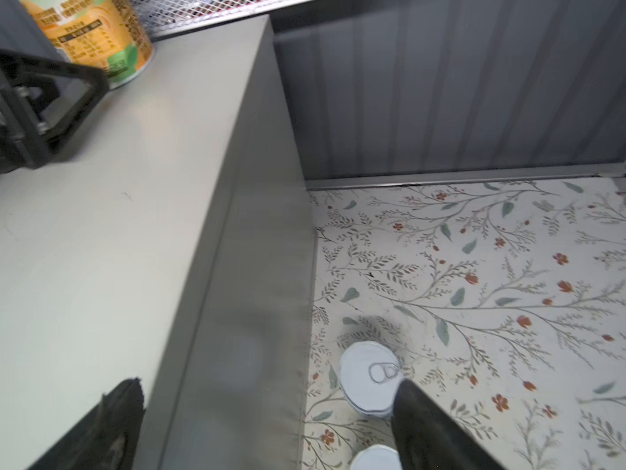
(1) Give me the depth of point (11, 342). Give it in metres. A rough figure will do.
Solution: It's about 0.12 metres away.
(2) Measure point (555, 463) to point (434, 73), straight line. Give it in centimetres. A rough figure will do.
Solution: roughly 46 centimetres
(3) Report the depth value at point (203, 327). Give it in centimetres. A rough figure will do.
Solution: Maybe 15 centimetres.
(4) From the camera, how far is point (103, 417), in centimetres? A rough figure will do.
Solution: Depth: 7 centimetres.
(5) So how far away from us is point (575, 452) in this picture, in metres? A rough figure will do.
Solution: 0.37 metres or so.
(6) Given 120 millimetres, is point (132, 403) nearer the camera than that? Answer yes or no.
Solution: yes
